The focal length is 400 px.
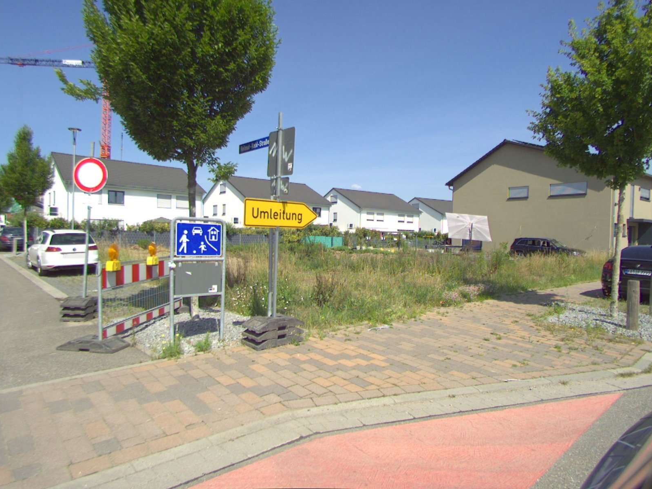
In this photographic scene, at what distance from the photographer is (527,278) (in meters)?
13.8

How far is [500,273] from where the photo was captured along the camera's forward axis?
13132 millimetres

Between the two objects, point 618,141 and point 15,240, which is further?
point 15,240

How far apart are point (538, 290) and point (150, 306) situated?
397 inches

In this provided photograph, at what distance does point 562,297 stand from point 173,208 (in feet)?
133

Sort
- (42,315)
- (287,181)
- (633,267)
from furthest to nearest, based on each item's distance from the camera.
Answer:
(287,181), (633,267), (42,315)

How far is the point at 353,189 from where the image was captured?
68.5m

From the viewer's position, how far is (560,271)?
1549 cm

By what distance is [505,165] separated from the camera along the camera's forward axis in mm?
31971

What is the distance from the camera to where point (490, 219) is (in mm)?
32702

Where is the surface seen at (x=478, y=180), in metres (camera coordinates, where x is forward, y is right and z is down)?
(33.75, 12.44, -5.03)

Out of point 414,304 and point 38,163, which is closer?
point 414,304

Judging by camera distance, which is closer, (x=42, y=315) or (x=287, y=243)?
(x=42, y=315)

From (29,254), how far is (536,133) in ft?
55.0

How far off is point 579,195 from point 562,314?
78.0 feet

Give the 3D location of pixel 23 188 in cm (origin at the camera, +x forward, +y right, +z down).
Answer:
(2046, -1593, -285)

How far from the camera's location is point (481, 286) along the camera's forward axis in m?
10.2

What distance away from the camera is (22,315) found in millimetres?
6767

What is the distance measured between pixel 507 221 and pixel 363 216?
31919mm

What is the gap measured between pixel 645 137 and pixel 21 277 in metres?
15.9

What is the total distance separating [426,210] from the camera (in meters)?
76.6

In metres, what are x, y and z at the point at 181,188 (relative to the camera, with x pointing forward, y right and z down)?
(43.67, -15.85, -5.91)

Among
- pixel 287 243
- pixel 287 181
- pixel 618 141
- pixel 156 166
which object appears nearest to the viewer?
pixel 618 141
